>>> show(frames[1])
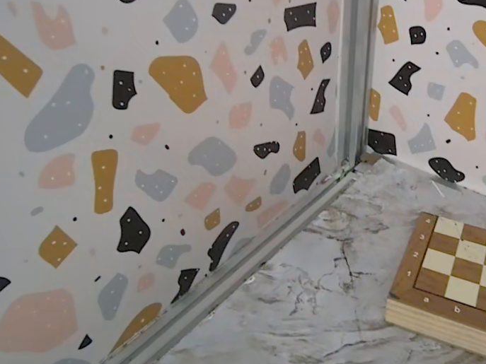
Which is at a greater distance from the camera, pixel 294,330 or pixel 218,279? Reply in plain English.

When pixel 294,330 and pixel 218,279 are compared by camera distance, the farther is pixel 218,279.

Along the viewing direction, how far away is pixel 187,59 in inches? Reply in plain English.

The depth at pixel 187,59 is 16.4 in.

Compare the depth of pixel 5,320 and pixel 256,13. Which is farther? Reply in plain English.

Of the two, pixel 5,320 and pixel 256,13, the farther is pixel 256,13.

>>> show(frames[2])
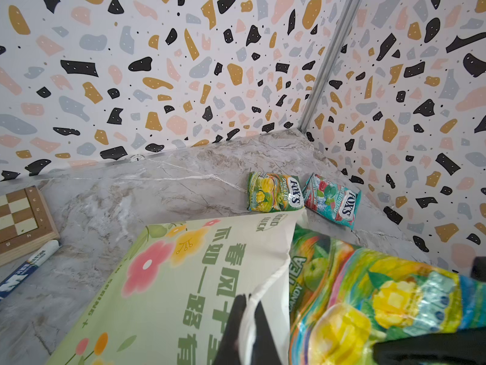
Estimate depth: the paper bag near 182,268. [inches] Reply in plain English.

The distance from the camera to the paper bag near 182,268 comes out to 7.4 in.

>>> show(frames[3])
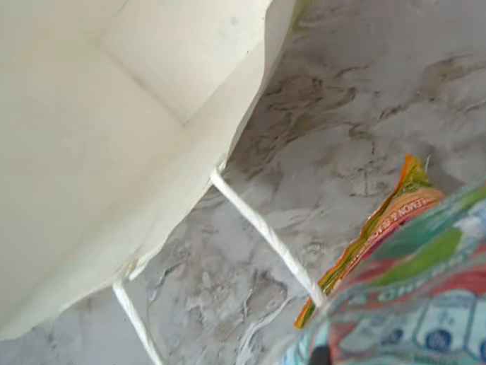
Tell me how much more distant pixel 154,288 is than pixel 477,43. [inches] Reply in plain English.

The offset in depth of pixel 154,288 relative to pixel 477,43 is 4.2 in.

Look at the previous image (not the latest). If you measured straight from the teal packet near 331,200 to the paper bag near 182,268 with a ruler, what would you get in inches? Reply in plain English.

The paper bag near 182,268 lies at a distance from the teal packet near 331,200 of about 17.4 in.

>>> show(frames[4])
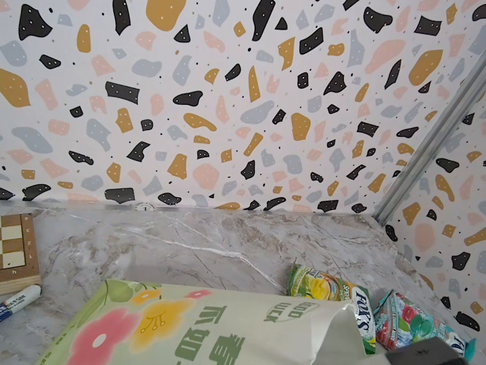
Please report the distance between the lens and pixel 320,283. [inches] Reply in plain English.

From the viewpoint of this photo, pixel 320,283 is 21.6 in away.

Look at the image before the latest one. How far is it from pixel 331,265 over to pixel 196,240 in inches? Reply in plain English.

The Euclidean distance from pixel 331,265 to pixel 196,240 measures 5.0 in.

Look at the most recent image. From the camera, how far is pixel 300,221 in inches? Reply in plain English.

Looking through the camera, pixel 300,221 is about 29.2 in away.

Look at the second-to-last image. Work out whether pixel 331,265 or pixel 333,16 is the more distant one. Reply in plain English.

Between pixel 331,265 and pixel 333,16, the one lying at greater depth is pixel 333,16.

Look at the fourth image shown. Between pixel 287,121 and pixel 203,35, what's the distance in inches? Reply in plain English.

A string stretched from pixel 287,121 to pixel 203,35 would measure 8.8 in.

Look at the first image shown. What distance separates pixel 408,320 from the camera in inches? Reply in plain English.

Pixel 408,320 sits 14.6 in from the camera.

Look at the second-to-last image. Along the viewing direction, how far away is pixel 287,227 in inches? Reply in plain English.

The camera sees pixel 287,227 at a depth of 15.1 in.

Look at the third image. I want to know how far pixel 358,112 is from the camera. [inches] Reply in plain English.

The camera is separated from pixel 358,112 by 14.8 in.

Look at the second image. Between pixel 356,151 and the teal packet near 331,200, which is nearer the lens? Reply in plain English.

In the comparison between the teal packet near 331,200 and pixel 356,151, the closer to the camera is the teal packet near 331,200.

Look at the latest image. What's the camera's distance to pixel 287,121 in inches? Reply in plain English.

The image puts pixel 287,121 at a depth of 25.6 in.

